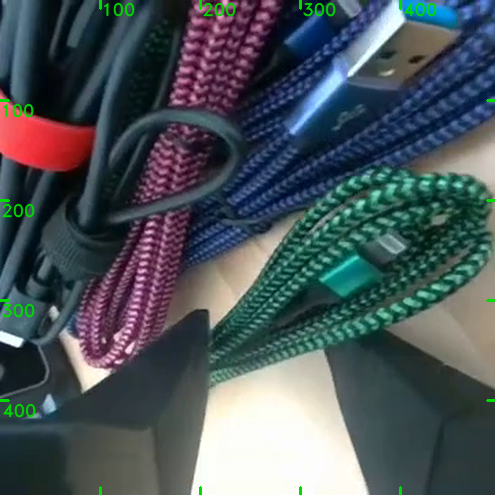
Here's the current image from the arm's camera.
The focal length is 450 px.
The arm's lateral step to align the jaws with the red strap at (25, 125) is 5 cm to the left.
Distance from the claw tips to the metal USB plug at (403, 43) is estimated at 7 cm.
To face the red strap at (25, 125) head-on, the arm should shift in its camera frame up.
